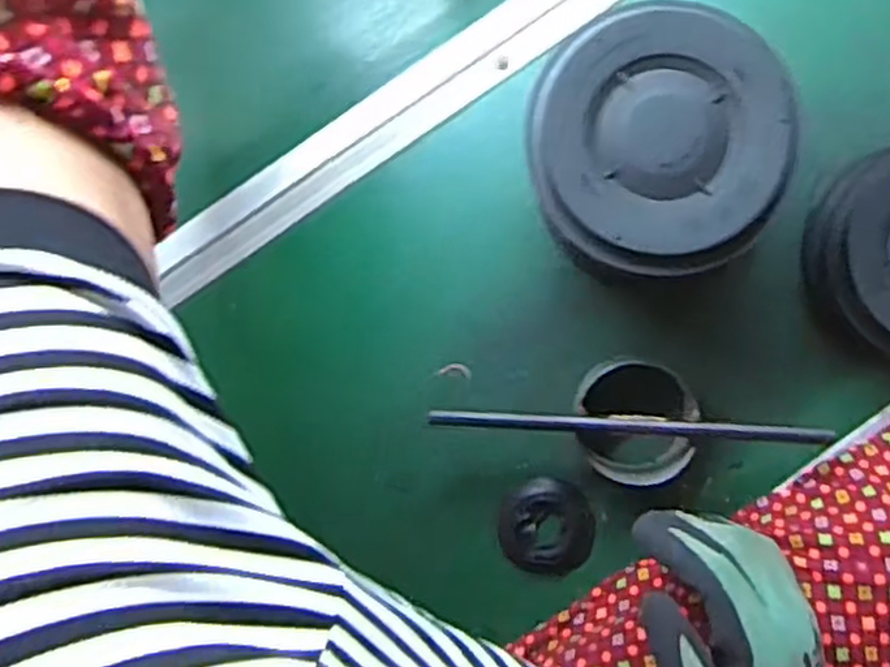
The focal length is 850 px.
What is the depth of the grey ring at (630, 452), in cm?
53.8
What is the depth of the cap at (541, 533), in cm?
57.0
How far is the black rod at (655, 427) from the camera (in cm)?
51.0
